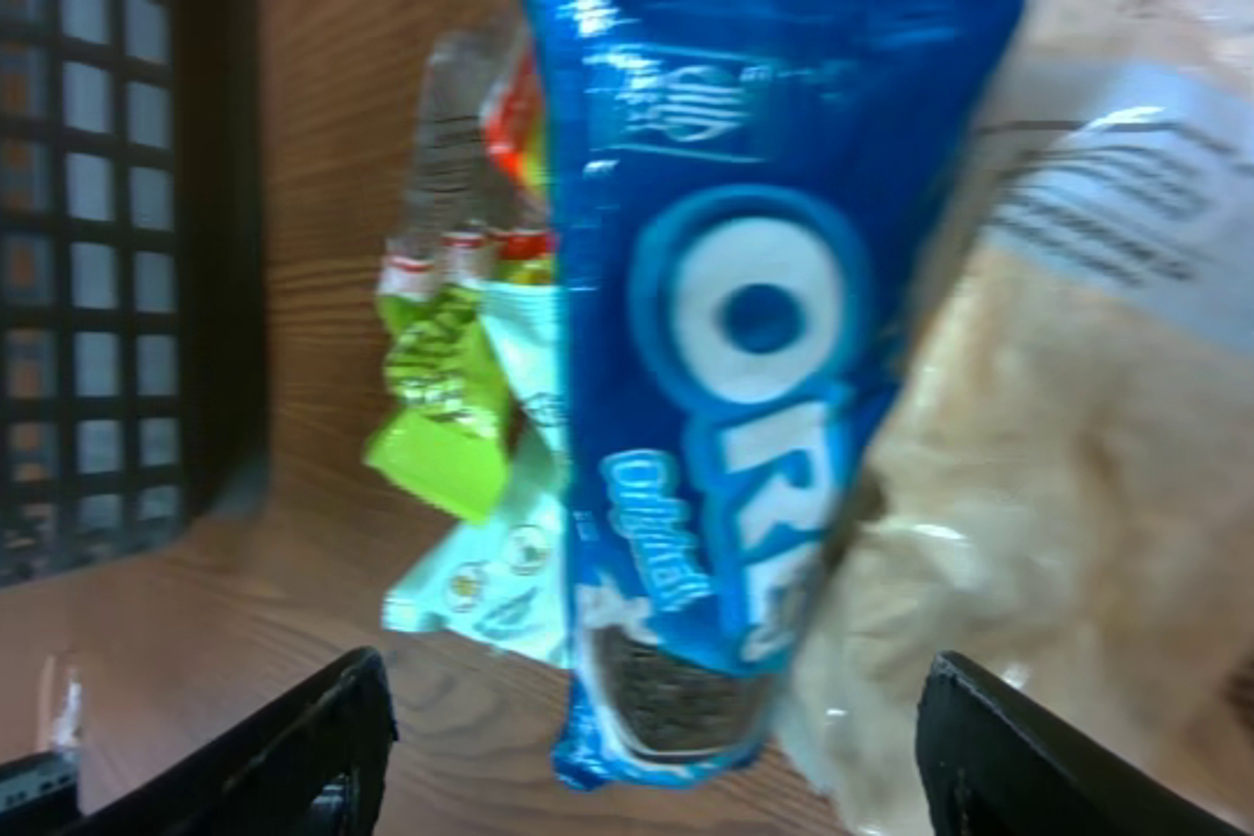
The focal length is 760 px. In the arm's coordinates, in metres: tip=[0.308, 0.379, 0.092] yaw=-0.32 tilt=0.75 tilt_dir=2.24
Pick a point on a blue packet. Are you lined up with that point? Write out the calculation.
Blue packet: at (758, 117)
Spot straight below the gripper: (788, 619)
Error right in the picture ≈ 0.017 m (as if seen from straight overhead; perspective puts the point's pixel left of the landing spot)
Error up in the picture ≈ 0.068 m
Picture right, in the arm's axes = (cos(yaw), sin(yaw)) = (cos(-0.32), sin(-0.32)) = (0.949, -0.315)
Picture up, in the arm's axes = (-sin(yaw), cos(yaw)) = (0.315, 0.949)
Move = error right × picture right + error up × picture up = 0.017 × (0.949, -0.315) + 0.068 × (0.315, 0.949) = (0.038, 0.059) m
Target = tip + move = (0.308, 0.379) + (0.038, 0.059) = (0.346, 0.438) m
Distance to move = √(0.038² + 0.059²) = 0.070 m
Lined up (within 0.02 m)? 0.070 ≥ 0.02, so no
